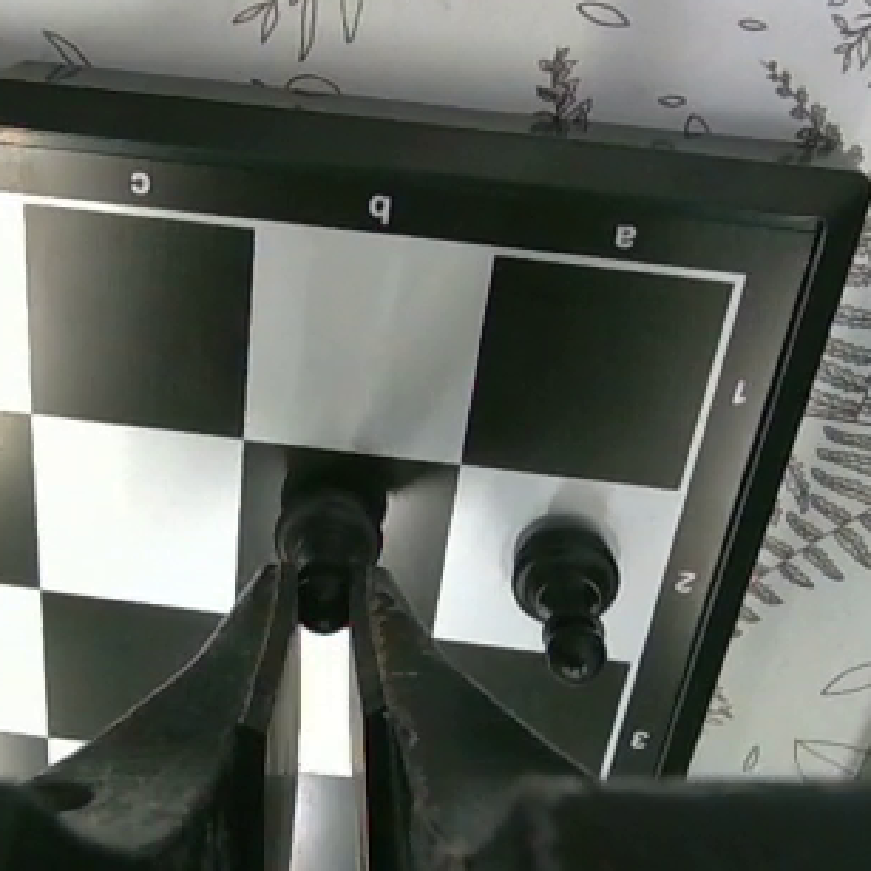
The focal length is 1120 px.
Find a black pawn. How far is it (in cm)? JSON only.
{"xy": [563, 580], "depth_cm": 15.9}
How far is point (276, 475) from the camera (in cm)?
16.4
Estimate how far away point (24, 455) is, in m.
0.167
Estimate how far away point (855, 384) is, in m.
0.166
